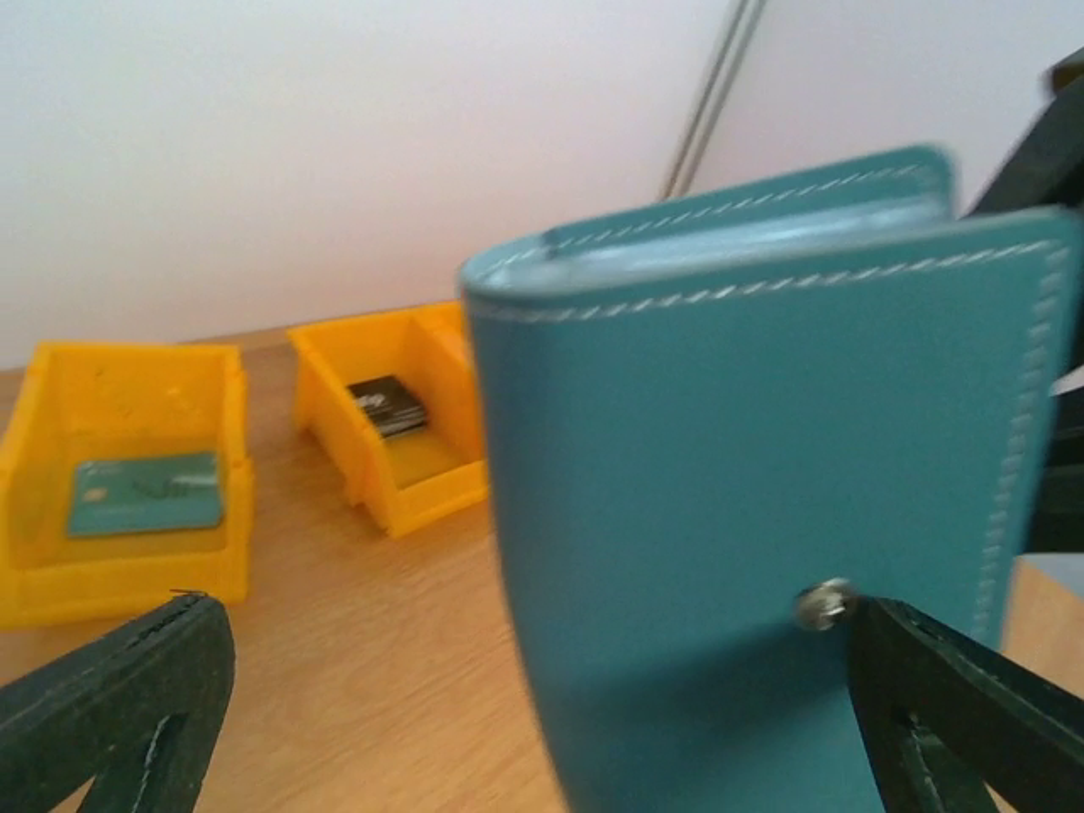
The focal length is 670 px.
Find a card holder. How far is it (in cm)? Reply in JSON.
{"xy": [763, 459], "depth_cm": 7.7}
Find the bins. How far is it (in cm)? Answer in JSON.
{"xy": [51, 578], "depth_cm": 33.6}
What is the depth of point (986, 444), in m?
0.079
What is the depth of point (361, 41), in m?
0.529
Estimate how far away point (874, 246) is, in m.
0.068
